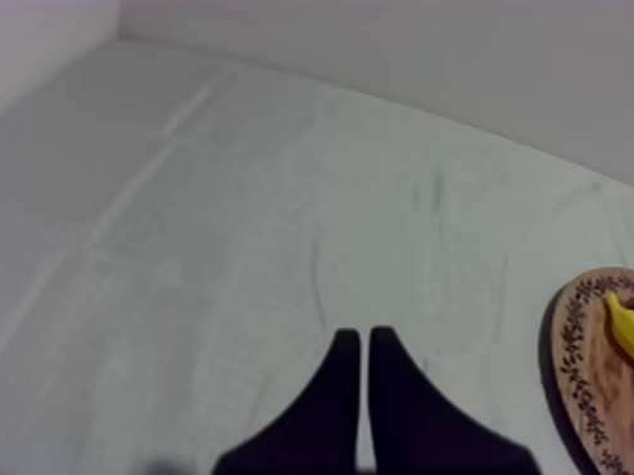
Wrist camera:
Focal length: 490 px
> Tell me the distance from the camera to the spot at column 341, row 417.
a: 11 cm b: 8 cm
b
> Does the camera see the spot at column 174, row 346 at a greater distance than the spot at column 298, row 176?
a: Yes b: No
b
> Can you tell if the spot at column 243, row 193 is more than 90 cm away from the camera?
a: No b: Yes
a
> What is the true 3D distance from the spot at column 430, row 24 to the spot at column 298, row 176?
a: 30 cm b: 19 cm
a
